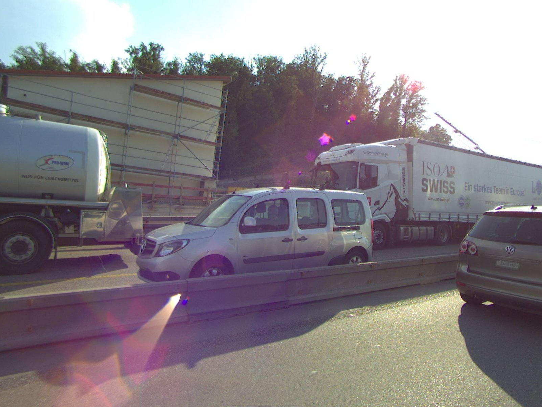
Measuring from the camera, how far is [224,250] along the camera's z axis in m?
5.18

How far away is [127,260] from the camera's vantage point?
7718 mm

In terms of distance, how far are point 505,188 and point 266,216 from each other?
16698mm

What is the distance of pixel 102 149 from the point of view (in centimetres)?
871

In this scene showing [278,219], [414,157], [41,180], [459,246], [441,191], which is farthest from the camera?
[441,191]

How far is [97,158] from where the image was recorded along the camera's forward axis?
7406mm

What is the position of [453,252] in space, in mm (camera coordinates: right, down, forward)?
(2652, 686, 4888)

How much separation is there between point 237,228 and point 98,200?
152 inches

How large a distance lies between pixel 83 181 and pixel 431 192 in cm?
1224

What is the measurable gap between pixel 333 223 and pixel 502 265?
9.04ft

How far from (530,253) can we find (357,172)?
7.80 metres

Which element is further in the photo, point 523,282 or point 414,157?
point 414,157

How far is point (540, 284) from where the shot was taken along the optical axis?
13.1ft

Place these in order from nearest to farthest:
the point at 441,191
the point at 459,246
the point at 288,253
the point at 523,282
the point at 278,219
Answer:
the point at 523,282 → the point at 459,246 → the point at 288,253 → the point at 278,219 → the point at 441,191

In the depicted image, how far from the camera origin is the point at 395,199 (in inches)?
485

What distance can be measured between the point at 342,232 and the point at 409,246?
6.68 meters

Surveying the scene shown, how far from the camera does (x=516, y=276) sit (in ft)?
13.7

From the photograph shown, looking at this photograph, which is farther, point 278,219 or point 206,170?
point 206,170

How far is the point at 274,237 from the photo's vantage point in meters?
5.72

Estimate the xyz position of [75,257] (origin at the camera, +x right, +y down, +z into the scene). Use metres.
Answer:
(-4.81, 1.27, 8.09)

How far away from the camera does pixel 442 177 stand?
13911 mm

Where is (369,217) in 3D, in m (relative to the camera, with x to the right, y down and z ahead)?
(2.09, 0.29, 7.16)
